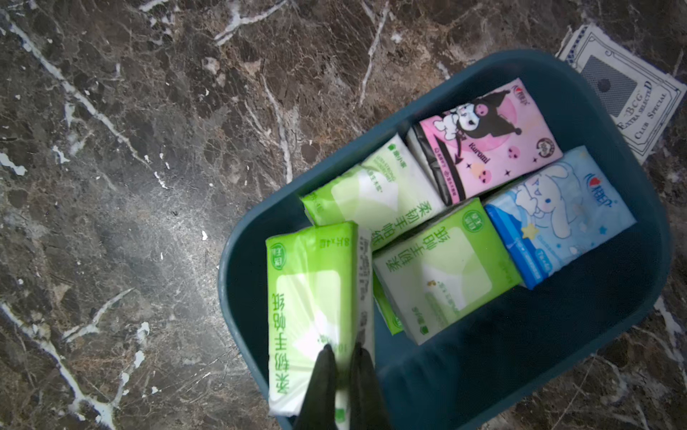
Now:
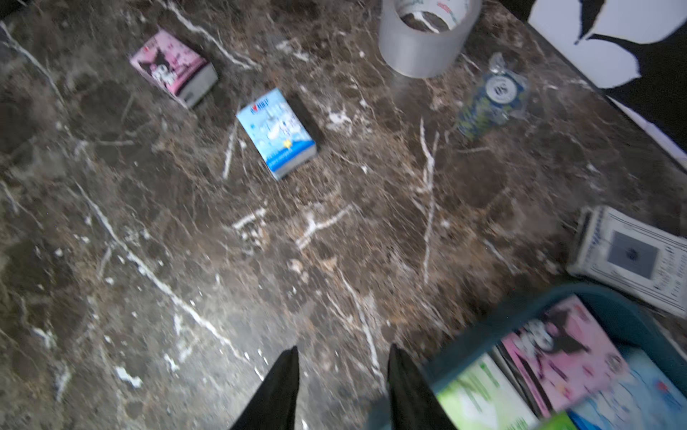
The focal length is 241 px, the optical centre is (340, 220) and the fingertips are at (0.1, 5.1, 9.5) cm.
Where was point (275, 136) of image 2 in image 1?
out of view
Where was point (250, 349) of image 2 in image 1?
[151, 152]
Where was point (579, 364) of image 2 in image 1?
[505, 147]
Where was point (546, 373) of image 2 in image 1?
[464, 156]
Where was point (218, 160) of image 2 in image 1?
out of view
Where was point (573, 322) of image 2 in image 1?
[508, 102]
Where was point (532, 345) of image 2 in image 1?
[454, 125]
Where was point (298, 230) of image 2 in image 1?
[219, 23]
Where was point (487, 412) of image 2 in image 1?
[387, 192]
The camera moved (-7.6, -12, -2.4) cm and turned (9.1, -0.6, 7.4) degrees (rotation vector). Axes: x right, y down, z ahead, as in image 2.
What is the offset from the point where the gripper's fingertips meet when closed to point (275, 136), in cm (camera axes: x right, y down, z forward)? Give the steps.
In image 1: out of view, so can't triangulate
Depth by eye ≈ 24.7 cm
Right of the camera ≈ -6.6 cm
Down from the camera ≈ -8.0 cm
From the fingertips = (right, down, depth) - fingertips = (-6.6, -8.0, 24.7) - (0.1, 5.1, 9.5) = (-6.7, -13.1, 15.2) cm
Would closing now pinch that exact spot? no
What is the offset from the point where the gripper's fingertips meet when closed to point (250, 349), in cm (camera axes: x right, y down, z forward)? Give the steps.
In image 1: (151, 152)
Lens distortion: small, but non-square pixels can throw off triangulation
Depth by eye ≈ 24.0 cm
Right of the camera ≈ -8.9 cm
Down from the camera ≈ 12.0 cm
From the fingertips = (right, down, depth) - fingertips = (-8.9, 12.0, 24.0) - (0.1, 5.1, 9.5) = (-9.0, 6.9, 14.5) cm
Would closing now pinch that exact spot? no
